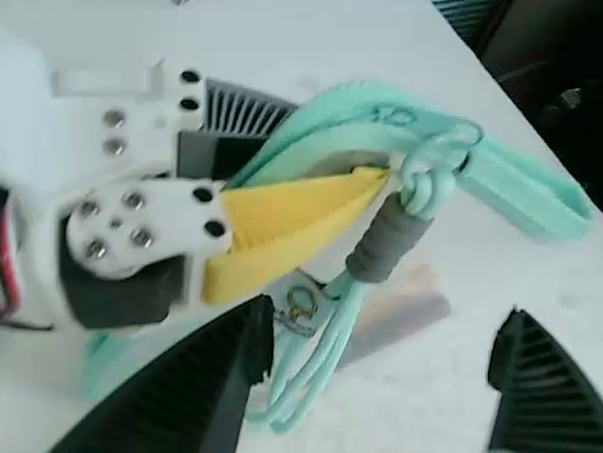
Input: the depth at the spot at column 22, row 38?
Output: 41.6 cm or so.
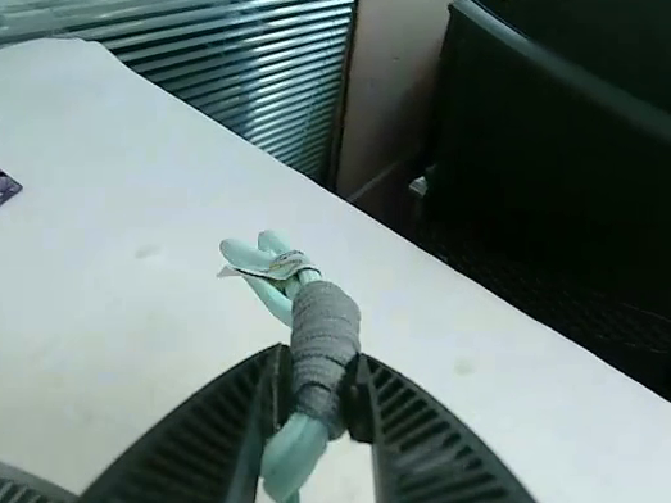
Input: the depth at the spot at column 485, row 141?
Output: 76.8 cm or so.
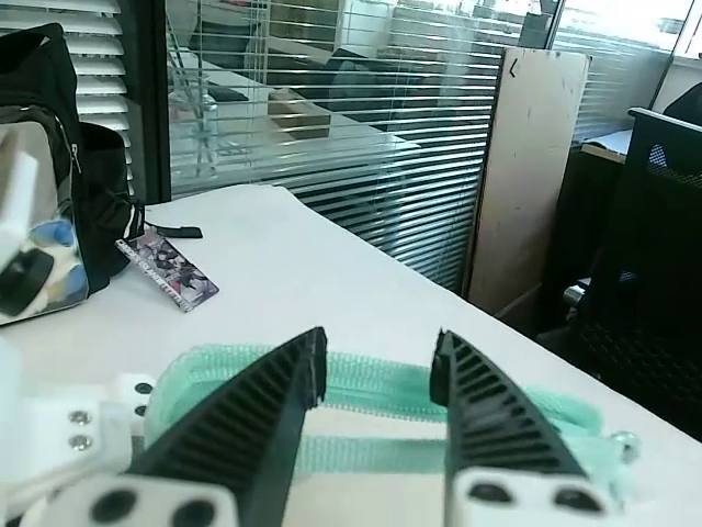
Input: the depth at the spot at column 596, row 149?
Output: 151.6 cm or so.
